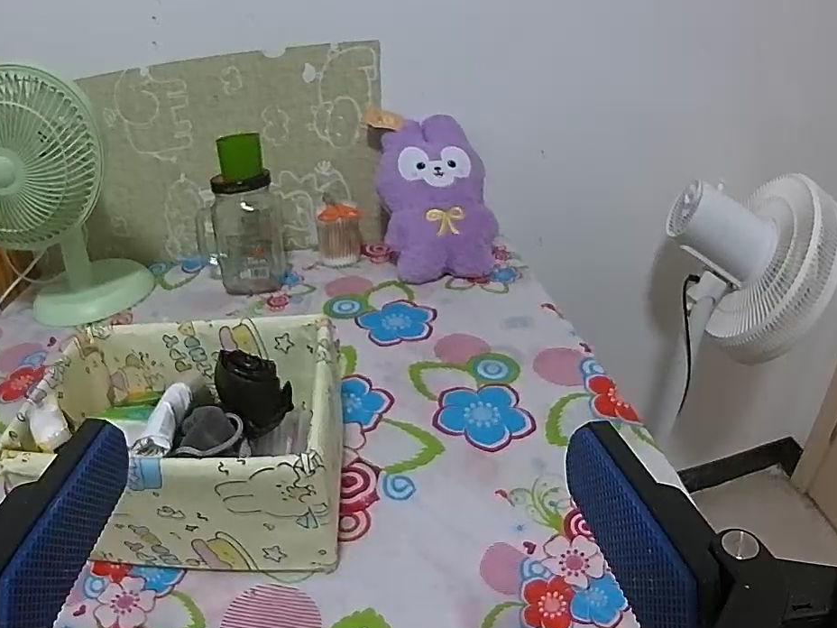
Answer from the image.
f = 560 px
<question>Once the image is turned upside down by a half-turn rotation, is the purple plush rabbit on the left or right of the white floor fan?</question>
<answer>right</answer>
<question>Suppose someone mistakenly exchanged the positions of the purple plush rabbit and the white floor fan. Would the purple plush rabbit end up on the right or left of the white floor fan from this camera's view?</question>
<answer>right</answer>
